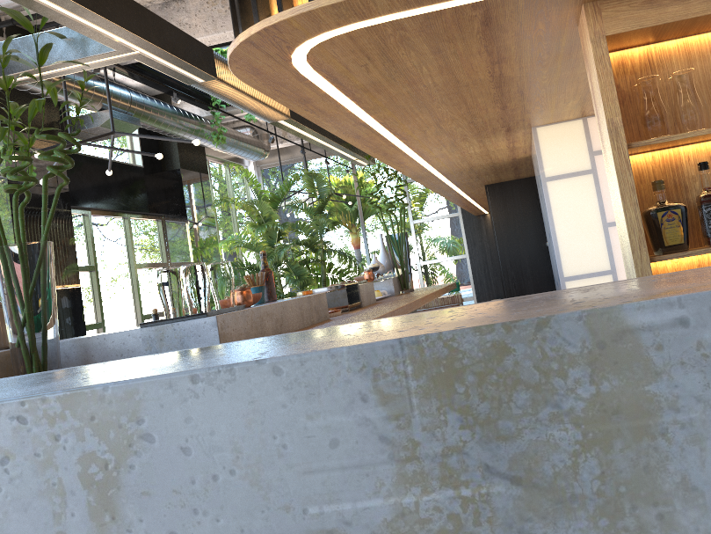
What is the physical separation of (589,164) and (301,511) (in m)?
4.60

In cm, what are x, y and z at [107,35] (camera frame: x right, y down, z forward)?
(-94, -88, 295)

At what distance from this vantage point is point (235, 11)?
8.38 feet

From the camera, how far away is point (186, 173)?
11.8 meters

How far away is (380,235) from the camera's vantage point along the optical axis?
6.90 metres

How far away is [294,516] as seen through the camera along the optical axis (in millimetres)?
657

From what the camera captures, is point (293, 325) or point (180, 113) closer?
point (293, 325)

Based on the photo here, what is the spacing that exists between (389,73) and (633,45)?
926mm

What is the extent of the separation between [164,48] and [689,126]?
2082mm

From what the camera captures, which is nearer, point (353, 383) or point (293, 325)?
point (353, 383)

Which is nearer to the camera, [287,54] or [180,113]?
[287,54]

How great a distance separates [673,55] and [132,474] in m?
2.55

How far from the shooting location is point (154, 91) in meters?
11.5

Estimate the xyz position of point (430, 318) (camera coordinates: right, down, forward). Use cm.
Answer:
(8, 5, 81)

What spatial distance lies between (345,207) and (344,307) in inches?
418

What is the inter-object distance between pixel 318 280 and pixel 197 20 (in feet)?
17.5

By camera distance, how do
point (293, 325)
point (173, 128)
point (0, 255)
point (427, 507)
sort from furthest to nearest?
1. point (173, 128)
2. point (293, 325)
3. point (0, 255)
4. point (427, 507)

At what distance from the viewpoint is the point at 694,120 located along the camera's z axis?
2.46 meters

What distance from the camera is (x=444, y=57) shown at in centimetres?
292

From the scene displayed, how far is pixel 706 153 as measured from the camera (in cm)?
265

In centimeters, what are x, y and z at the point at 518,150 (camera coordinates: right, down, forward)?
(129, -92, 607)

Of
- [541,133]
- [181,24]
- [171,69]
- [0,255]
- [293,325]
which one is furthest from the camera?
[181,24]

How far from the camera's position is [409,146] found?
4.97m
